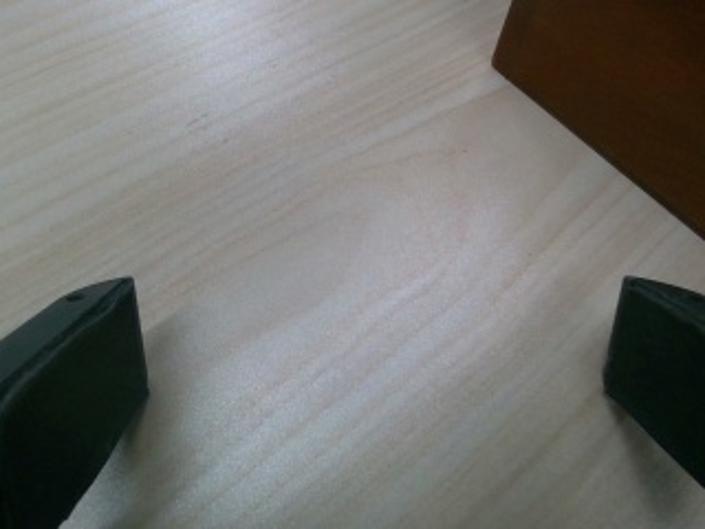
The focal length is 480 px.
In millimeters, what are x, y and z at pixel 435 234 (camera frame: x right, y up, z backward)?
(21, 8, -124)

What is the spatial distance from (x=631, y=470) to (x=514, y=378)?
2.9cm

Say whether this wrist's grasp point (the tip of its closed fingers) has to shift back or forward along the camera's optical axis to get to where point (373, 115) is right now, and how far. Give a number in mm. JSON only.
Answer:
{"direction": "forward", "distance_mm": 26}

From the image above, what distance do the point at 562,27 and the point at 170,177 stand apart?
11.1cm

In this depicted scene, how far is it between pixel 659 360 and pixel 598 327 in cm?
3.6

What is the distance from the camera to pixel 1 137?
0.124m

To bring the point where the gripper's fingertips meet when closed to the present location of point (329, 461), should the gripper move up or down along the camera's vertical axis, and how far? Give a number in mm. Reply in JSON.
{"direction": "down", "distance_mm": 34}

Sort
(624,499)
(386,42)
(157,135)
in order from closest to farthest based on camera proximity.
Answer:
(624,499)
(157,135)
(386,42)

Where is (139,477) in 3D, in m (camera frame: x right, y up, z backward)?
(-0.044, -0.044, -0.095)

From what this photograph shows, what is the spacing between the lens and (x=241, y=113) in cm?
13.6

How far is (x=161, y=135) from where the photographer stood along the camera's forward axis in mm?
130

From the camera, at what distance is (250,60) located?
0.474 ft

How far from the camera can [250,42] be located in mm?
147

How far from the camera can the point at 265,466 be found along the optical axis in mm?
98

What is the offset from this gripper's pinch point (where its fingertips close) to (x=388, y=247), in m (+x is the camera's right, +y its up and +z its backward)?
(0.006, 0.012, -0.008)

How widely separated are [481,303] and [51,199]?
0.364ft

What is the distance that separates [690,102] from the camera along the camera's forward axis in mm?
115

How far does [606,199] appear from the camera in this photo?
0.133 meters

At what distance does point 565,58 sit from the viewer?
132 mm

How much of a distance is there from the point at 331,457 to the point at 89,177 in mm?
93

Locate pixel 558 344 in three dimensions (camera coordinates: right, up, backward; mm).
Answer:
(48, -19, -114)

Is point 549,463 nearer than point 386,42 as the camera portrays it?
Yes

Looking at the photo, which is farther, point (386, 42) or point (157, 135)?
point (386, 42)

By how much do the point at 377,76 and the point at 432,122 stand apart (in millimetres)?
23

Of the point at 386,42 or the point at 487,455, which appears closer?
the point at 487,455

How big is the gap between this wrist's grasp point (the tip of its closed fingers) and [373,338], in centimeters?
1.0

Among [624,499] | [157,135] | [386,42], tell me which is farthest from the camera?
[386,42]
